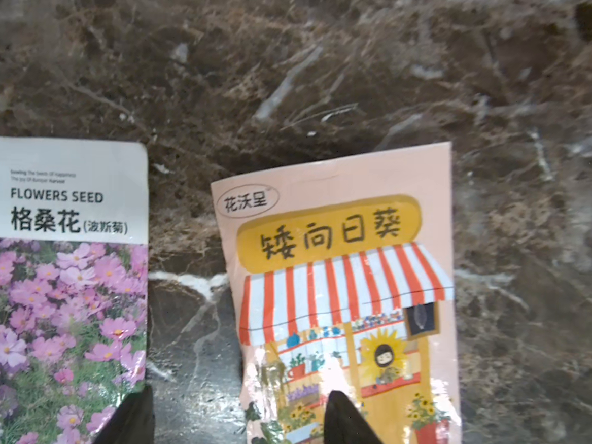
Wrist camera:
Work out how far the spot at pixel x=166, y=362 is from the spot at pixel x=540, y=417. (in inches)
approximately 7.7 in
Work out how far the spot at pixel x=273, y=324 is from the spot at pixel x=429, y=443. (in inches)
approximately 4.2 in
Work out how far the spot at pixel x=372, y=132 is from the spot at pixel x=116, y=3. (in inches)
approximately 5.1 in
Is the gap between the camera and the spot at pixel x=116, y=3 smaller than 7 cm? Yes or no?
no
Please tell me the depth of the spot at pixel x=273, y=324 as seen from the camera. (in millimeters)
approximately 159 mm
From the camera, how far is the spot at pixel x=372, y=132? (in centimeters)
approximately 17.2 cm
